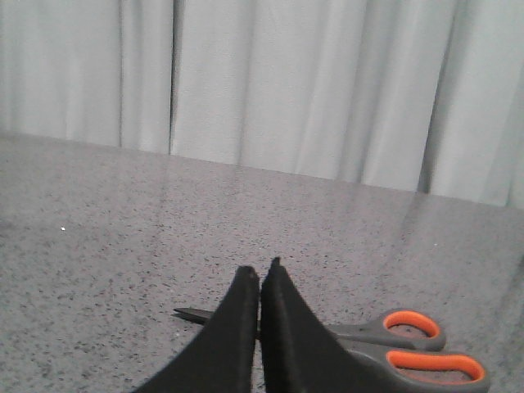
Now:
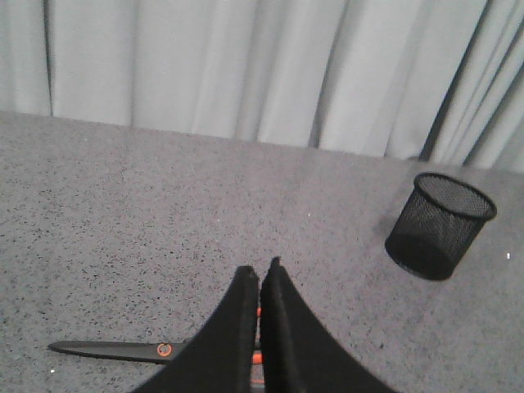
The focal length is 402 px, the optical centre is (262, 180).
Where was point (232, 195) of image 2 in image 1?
[343, 220]
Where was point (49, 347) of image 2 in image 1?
[174, 313]
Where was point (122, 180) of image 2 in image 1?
[234, 200]
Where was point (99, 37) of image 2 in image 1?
[218, 80]
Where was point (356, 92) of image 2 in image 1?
[468, 132]
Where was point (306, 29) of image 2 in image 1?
[412, 67]
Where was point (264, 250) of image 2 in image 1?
[389, 265]
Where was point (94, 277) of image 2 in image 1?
[214, 264]
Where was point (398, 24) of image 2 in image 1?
[509, 60]
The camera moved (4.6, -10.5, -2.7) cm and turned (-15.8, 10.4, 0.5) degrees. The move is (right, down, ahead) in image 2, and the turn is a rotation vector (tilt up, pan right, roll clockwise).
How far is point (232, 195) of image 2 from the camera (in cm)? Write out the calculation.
In image 1: (343, 220)
Lens distortion: small
With the camera's turn undone = (343, 220) rotated by (15.8, -10.4, -0.5) degrees = (269, 108)
Disparity in y = 108 − 195 = -87 px
Pixels from centre = 108 − 180 = -72 px
Depth = (focal length × move down − pixels from centre × move ahead) ÷ disparity = (402 × (-10.5) − (-72) × (-2.7)) ÷ (-87) = (-4221 − 194.4) ÷ (-87) = -4415.4 ÷ (-87) = 50.8 cm
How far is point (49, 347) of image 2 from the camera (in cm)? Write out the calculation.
In image 1: (174, 313)
Lens distortion: small
With the camera's turn undone = (174, 313) rotated by (15.8, -10.4, -0.5) degrees = (101, 202)
Disparity in y = 202 − 347 = -145 px
Pixels from centre = 202 − 180 = 22 px
Depth = (focal length × move down − pixels from centre × move ahead) ÷ disparity = (402 × (-10.5) − 22 × (-2.7)) ÷ (-145) = (-4221 − (-59.4)) ÷ (-145) = -4161.6 ÷ (-145) = 28.7 cm
